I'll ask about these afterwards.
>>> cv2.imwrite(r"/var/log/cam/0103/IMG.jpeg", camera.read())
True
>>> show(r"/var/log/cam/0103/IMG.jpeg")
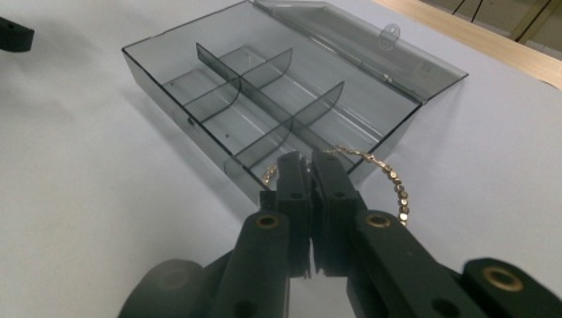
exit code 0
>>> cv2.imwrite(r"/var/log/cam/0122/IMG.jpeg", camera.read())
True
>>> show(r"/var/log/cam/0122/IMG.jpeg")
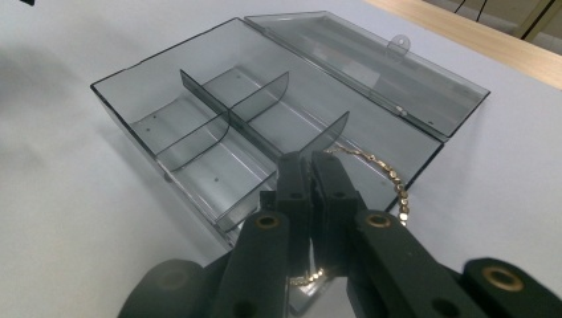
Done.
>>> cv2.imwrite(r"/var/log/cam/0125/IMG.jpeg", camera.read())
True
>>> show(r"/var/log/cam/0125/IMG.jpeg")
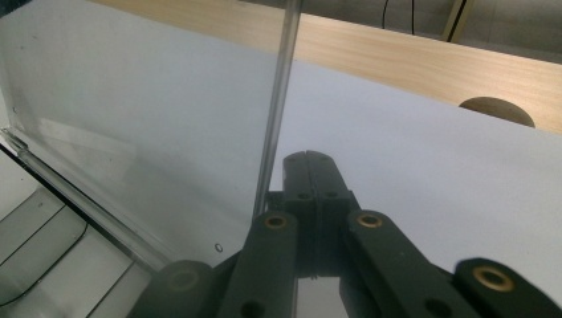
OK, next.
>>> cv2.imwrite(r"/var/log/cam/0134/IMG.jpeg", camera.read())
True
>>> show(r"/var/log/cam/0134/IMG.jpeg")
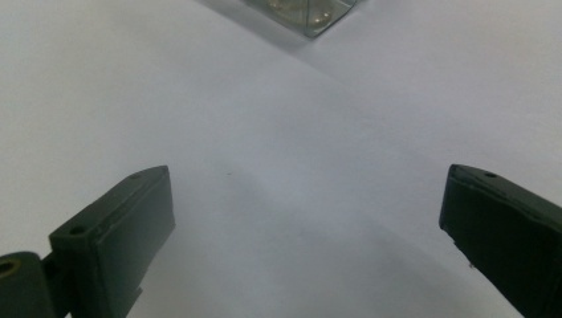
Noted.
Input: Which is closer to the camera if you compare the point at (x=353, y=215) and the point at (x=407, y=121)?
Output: Should be the point at (x=353, y=215).
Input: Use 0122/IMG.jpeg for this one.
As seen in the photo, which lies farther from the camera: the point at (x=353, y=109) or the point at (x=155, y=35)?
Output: The point at (x=155, y=35), I'd say.
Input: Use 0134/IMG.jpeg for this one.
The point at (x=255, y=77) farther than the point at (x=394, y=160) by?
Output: 0.029 metres.
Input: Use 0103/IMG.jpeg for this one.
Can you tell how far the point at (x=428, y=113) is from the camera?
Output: It's roughly 0.250 metres from the lens.
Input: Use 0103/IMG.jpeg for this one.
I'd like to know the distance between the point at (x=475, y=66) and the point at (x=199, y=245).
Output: About 0.313 metres.
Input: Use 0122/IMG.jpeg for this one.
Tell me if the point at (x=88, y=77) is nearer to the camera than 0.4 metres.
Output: Yes
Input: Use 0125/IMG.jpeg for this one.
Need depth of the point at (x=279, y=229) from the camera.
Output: Somewhere near 0.068 metres.
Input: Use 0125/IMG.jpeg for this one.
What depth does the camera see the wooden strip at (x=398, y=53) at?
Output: 0.268 metres, roughly.
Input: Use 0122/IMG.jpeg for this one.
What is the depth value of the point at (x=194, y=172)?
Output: It's about 0.195 metres away.
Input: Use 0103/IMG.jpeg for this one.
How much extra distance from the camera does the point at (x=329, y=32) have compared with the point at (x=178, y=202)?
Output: 0.128 metres behind.
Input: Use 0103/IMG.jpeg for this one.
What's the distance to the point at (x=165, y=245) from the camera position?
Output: Estimated at 0.171 metres.
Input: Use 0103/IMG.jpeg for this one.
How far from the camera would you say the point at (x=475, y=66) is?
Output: Approximately 0.294 metres.
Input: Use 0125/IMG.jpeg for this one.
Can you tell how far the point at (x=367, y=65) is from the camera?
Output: About 0.264 metres.
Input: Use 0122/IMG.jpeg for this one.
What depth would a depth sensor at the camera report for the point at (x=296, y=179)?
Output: That's 0.087 metres.
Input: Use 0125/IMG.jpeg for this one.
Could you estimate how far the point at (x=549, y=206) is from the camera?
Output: 0.148 metres or so.
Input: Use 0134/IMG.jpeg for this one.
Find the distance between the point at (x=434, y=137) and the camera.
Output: I'd say 0.149 metres.
